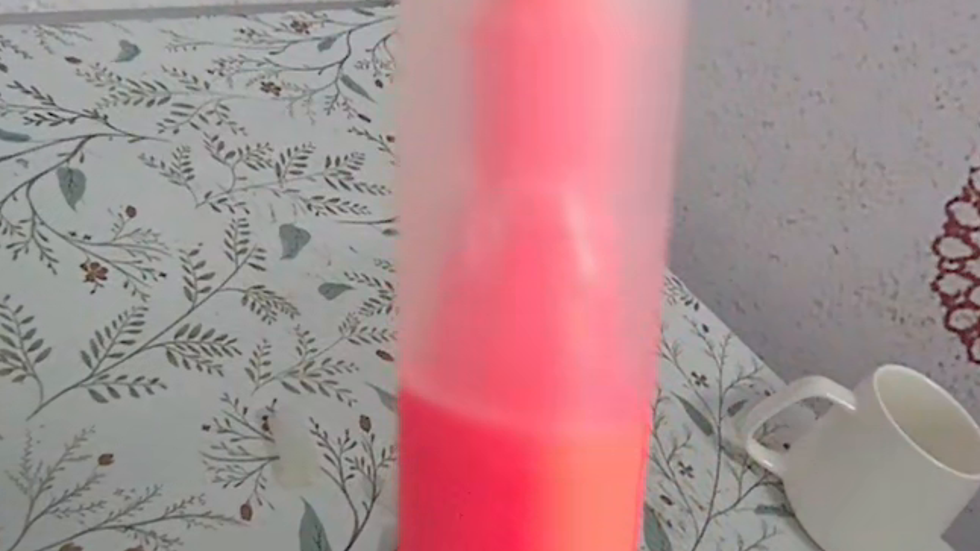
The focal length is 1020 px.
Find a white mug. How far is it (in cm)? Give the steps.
Location: (886, 466)
Opposite edges: (796, 515), (943, 390)
Apparent span = √((943 - 796)² + (515 - 390)²) = 193 px
Actual span ≈ 11.3 cm
Distance = focal length · actual span / apparent span = 1020 · 11.3 / 193 = 59.7 cm
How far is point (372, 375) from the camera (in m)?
0.534
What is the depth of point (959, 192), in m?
0.677
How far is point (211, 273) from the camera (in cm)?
53.1
